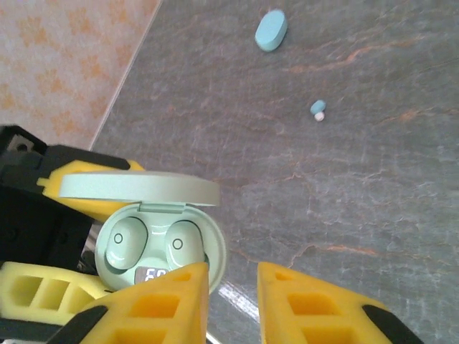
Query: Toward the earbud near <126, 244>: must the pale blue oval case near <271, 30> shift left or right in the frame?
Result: left
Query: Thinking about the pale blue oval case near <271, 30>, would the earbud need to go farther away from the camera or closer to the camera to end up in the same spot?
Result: farther
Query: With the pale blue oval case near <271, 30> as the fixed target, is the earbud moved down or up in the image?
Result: up
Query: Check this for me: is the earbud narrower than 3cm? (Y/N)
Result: Y
